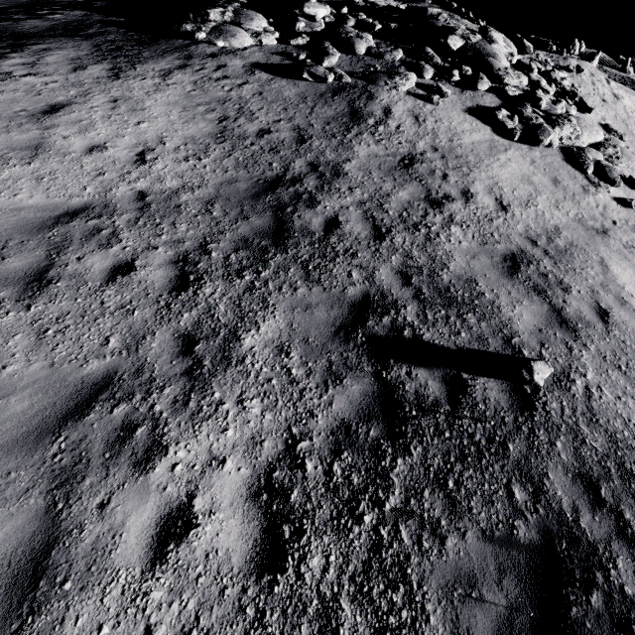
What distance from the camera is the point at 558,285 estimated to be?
6883 mm

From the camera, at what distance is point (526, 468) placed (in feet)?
14.0

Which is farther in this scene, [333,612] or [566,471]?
[566,471]

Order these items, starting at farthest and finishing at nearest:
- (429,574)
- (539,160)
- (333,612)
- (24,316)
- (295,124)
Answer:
(539,160) → (295,124) → (24,316) → (429,574) → (333,612)

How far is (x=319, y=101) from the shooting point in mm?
10219

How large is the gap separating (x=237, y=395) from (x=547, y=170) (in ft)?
39.8

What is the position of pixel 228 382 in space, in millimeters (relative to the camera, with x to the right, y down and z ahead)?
(-1218, 892, 4355)

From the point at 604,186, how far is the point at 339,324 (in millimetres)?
11517

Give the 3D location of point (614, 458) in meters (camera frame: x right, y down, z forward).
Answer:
(4.16, 1.98, 4.45)

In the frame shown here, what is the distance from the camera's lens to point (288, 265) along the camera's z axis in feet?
19.9

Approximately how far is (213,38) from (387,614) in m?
16.4

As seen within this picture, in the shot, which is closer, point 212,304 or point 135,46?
point 212,304

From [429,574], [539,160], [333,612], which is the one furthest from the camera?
[539,160]

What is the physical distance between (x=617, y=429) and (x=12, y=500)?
25.2 ft

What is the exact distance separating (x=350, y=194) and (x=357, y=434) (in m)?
5.68

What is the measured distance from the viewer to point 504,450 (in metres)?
4.39

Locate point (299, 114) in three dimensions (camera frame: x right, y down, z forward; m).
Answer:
(-0.56, -6.19, 9.68)

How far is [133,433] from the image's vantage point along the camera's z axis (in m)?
3.75

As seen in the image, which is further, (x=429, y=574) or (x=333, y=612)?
(x=429, y=574)

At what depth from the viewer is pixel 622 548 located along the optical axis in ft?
12.5

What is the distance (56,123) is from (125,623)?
992cm

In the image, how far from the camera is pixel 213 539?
3232 millimetres

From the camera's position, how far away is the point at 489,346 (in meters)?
5.46
